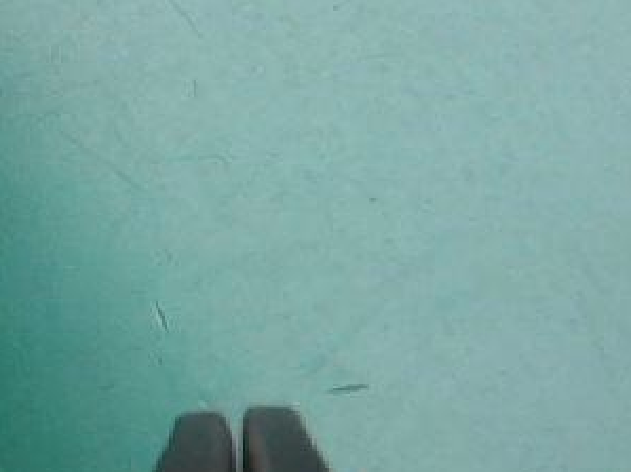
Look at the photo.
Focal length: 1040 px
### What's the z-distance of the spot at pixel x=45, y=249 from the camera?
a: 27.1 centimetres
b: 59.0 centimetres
a

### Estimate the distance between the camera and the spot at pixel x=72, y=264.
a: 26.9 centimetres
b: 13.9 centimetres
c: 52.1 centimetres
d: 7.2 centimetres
a

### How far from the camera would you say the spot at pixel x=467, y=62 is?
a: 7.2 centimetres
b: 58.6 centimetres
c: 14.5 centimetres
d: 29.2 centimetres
d

